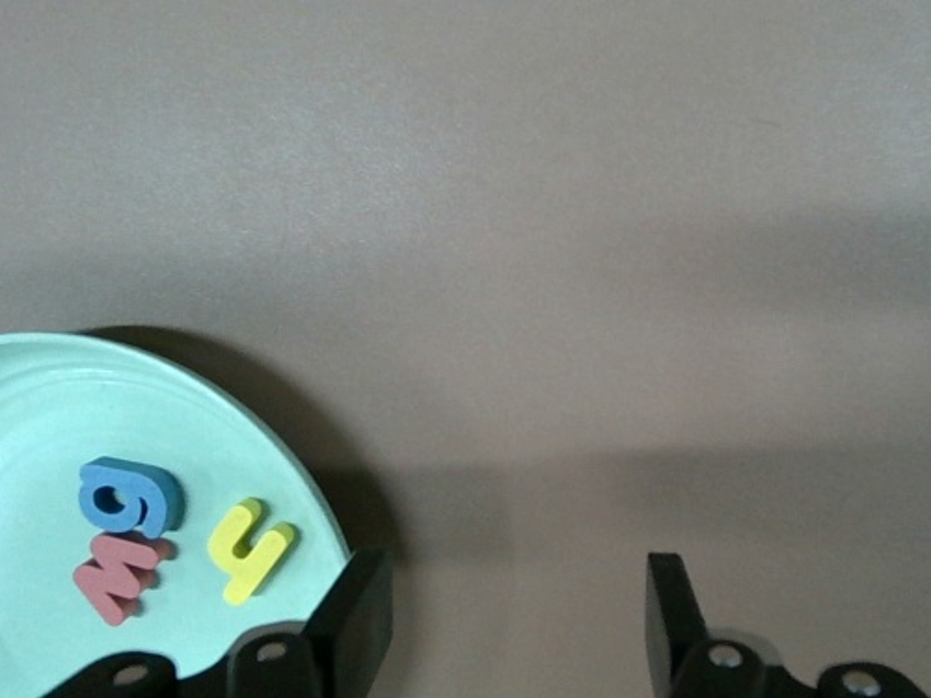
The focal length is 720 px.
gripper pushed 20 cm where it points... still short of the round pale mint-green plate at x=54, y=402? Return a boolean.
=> false
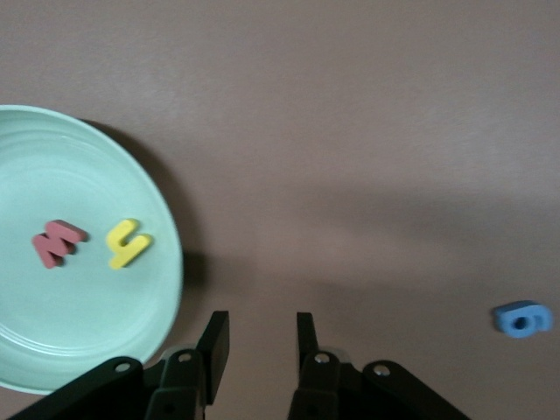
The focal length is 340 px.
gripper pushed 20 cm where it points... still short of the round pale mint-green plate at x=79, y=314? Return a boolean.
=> false
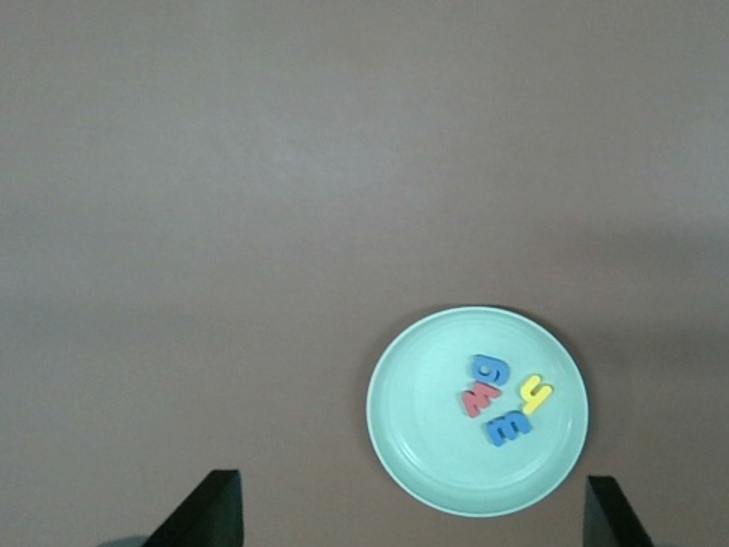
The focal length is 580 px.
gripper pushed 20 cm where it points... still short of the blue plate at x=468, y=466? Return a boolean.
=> true
